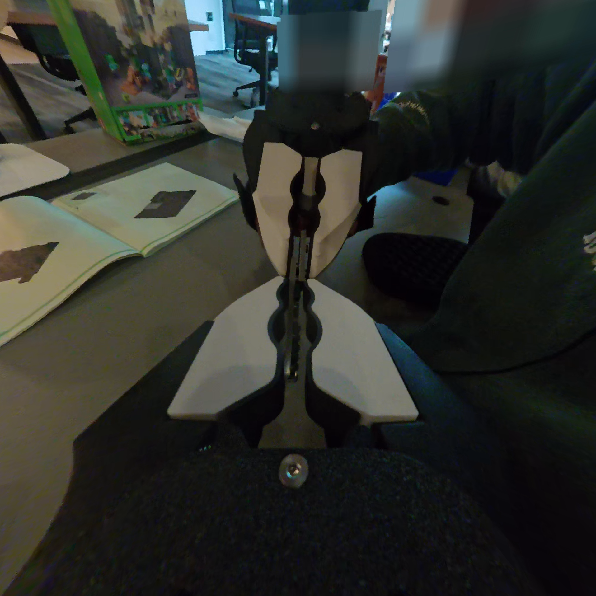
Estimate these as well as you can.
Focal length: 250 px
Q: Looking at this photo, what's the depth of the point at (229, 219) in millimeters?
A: 378
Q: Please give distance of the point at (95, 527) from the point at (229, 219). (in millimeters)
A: 378
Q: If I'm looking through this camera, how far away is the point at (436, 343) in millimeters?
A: 228
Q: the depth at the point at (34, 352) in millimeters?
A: 217
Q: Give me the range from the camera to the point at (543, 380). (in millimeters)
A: 128
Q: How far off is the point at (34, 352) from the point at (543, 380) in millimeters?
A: 364
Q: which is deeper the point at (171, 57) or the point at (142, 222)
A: point at (171, 57)
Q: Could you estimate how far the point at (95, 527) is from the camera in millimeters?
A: 42
